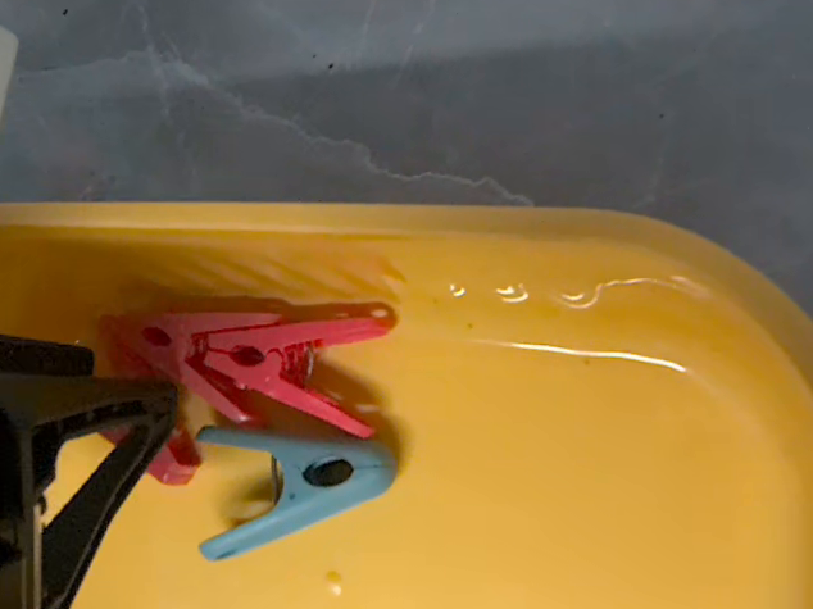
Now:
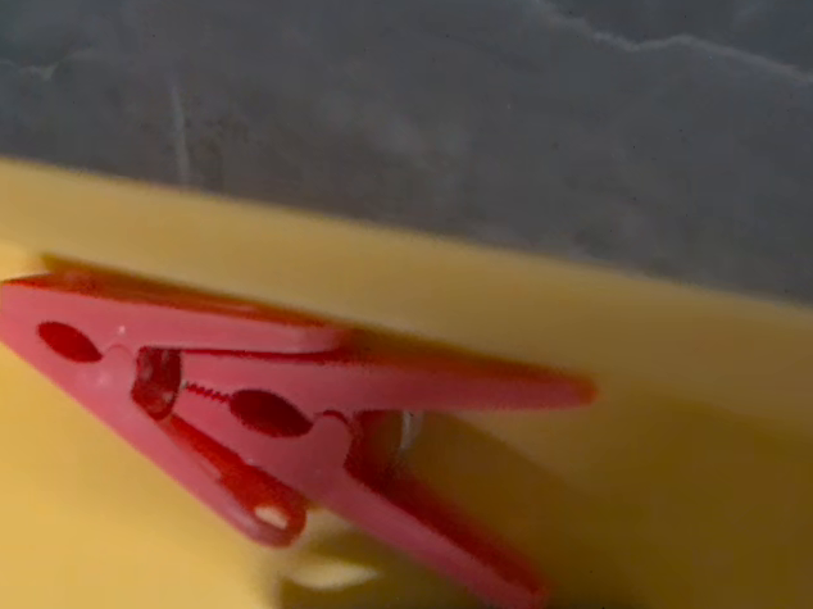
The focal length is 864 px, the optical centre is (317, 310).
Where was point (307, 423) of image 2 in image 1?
[263, 357]
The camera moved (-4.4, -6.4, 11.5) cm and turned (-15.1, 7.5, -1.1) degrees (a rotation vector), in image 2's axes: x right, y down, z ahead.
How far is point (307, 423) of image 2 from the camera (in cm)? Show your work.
Match in image 1: (263, 357)
Lens distortion: small
With the camera's turn undone = (263, 357) rotated by (15.1, -7.5, 1.1) degrees = (146, 123)
Disparity in y = 123 - 423 = -300 px
Pixels from centre = 123 - 310 = -187 px
Depth = (focal length * move down - pixels from centre * move ahead) / disparity = (864 * (-6.4) - (-187) * 11.5) / (-300) = (-5529.6 - (-2150.5)) / (-300) = -3379.1 / (-300) = 11.3 cm
